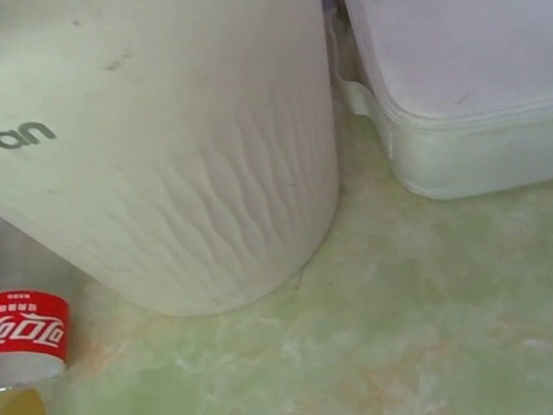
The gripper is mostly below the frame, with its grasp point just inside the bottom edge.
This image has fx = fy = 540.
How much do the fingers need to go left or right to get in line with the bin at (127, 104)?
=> Left by 6 cm.
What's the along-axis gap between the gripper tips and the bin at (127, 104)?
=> About 13 cm.
